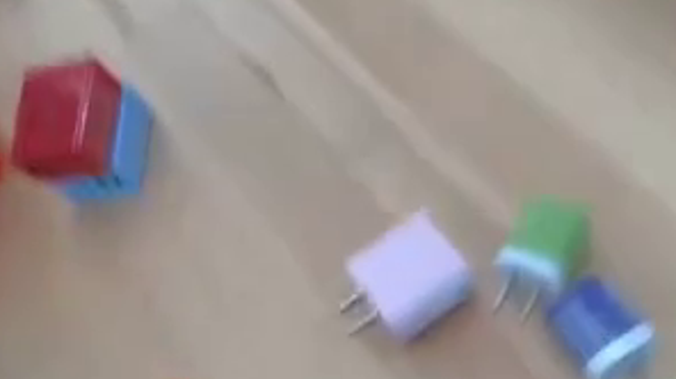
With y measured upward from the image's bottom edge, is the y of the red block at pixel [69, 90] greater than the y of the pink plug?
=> yes
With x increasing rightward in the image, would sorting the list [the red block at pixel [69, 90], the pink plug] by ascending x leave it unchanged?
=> yes
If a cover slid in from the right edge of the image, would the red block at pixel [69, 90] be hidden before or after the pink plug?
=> after
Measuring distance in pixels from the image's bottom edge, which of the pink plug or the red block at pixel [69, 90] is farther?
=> the red block
